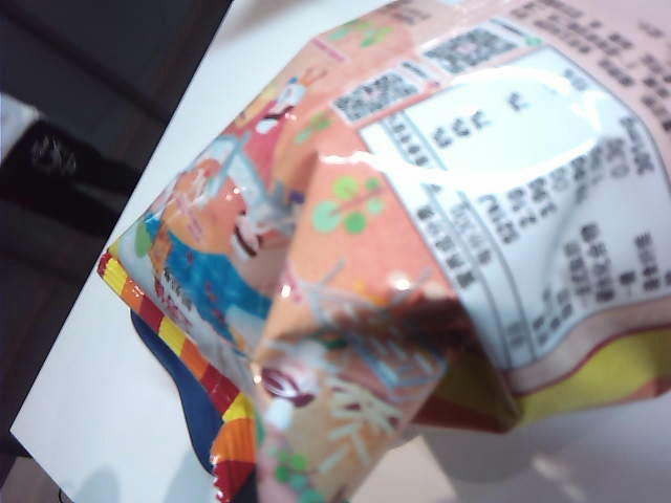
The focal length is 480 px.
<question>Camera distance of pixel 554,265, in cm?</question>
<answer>Somewhere near 6 cm.</answer>
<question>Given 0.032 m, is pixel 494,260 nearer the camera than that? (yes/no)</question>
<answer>No.</answer>
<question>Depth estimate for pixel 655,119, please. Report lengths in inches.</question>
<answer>That's 3 in.</answer>
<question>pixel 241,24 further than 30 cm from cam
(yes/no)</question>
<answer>Yes.</answer>
